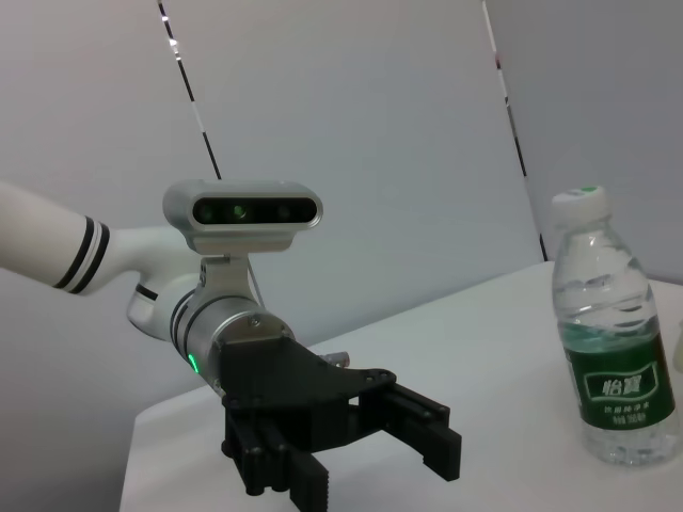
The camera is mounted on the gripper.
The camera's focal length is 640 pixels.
depth of the surface at (635,297)
No need to be exact. Reply in plain English.
Its depth is about 39 centimetres.

Is the surface at (311,99) set back farther from the camera than the surface at (655,415)? True or false?
true

the depth at the surface at (133,360)? No need to be exact. Reply in plain English.
I'd say 84 centimetres.

Need depth of the surface at (391,19) from the camera. No need to be exact. Reply in plain English.
Around 83 centimetres.

Next: the surface at (224,355) or the surface at (48,316), which is closer to the camera? Reply in plain English.
The surface at (224,355) is closer to the camera.

What's the length of the vector from the surface at (655,415) to the surface at (224,355)? No need to be exact. Reply in plain English.
I get 26 centimetres.

